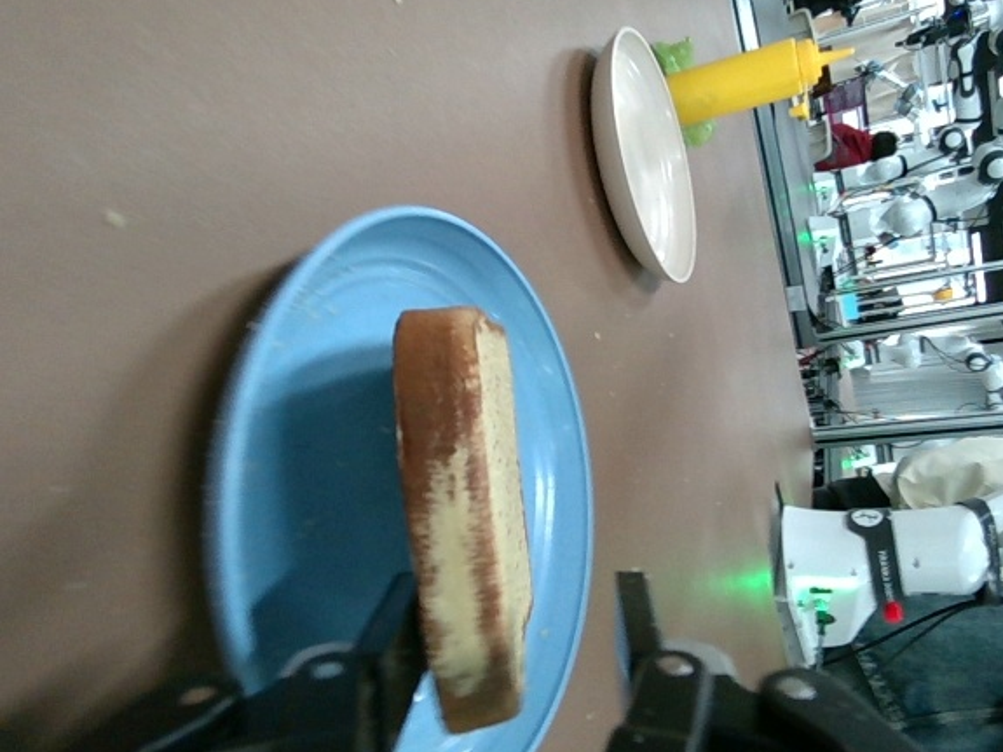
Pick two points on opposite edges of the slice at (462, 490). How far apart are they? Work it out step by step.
Actual span ≈ 9.3 cm
Edges: (445, 309), (484, 726)
Span in the image = sqrt((484 - 445)^2 + (726 - 309)^2) = 419 px
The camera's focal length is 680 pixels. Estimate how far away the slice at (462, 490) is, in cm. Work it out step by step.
Distance from the camera = focal length * actual span / span in the image = 680 * 9.3 / 419 = 15.1 cm
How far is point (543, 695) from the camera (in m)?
0.266
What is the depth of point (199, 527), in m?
0.171
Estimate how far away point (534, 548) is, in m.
0.302
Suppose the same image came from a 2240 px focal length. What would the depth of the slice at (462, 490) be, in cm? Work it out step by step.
Distance from the camera = focal length * actual span / span in the image = 2240 * 9.3 / 419 = 49.7 cm
